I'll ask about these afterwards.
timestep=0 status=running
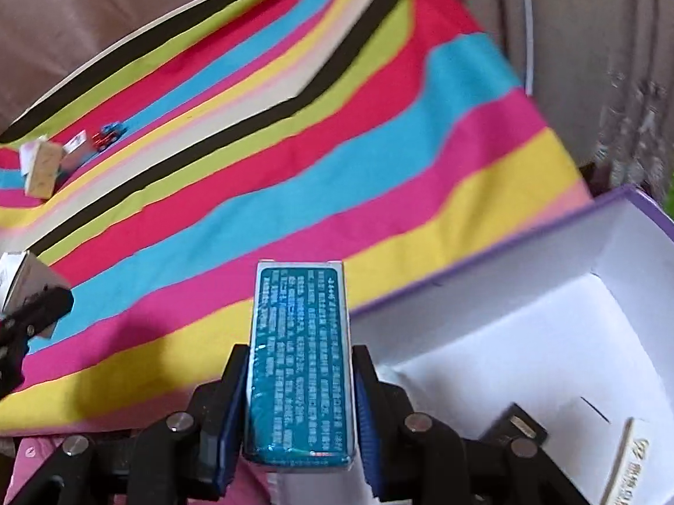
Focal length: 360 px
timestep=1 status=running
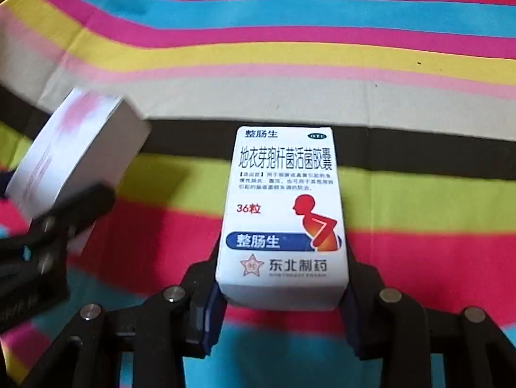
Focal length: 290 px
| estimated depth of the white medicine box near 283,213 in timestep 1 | 10.2 cm. |
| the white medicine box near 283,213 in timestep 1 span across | 4.3 cm. |
